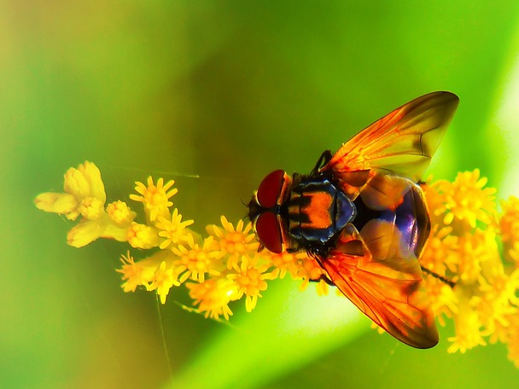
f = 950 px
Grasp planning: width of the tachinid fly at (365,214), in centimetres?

1.1

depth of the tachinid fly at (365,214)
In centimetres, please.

5.5

